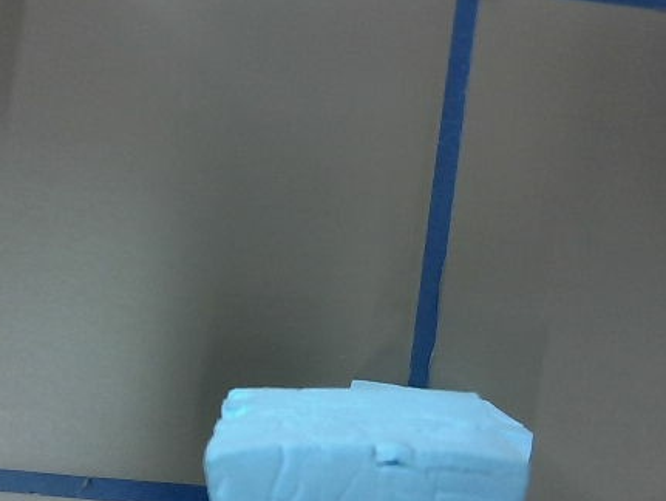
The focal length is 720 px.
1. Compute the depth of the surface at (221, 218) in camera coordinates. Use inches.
Approximately 12.3 in.
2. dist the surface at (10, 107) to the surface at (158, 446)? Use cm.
Approximately 16.0 cm.
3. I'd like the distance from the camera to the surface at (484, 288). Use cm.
Approximately 32.1 cm.
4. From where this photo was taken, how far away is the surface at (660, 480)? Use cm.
Approximately 32.8 cm.
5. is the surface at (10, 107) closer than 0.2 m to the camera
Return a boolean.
False
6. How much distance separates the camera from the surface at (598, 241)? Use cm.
Approximately 32.5 cm.
